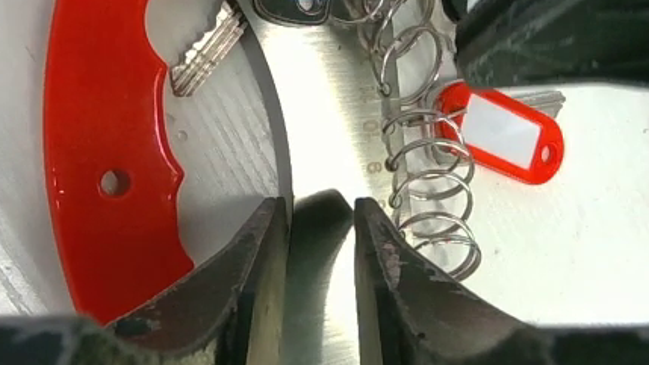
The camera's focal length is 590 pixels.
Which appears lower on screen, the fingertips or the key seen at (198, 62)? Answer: The fingertips are lower in the shot.
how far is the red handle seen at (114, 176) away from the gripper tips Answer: roughly 4.9 centimetres
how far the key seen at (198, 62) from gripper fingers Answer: 4.7 centimetres in a straight line.
